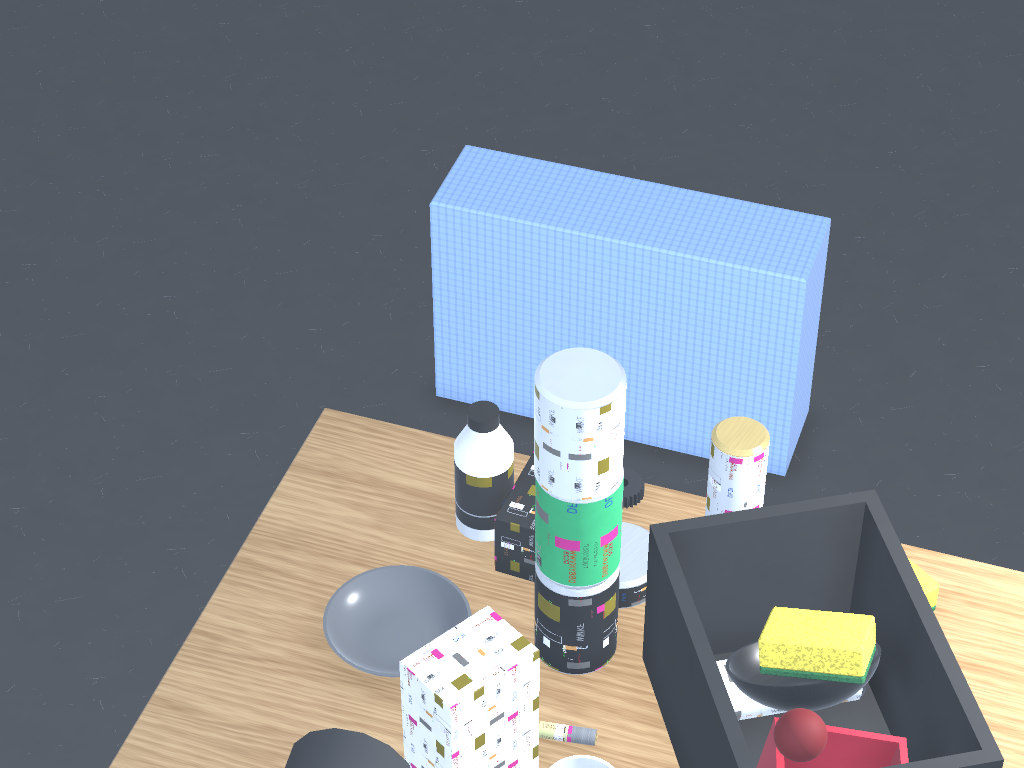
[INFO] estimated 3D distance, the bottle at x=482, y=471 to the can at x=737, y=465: 0.23 m.
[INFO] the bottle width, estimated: 0.05 m.
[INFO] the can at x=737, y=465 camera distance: 2.02 m.
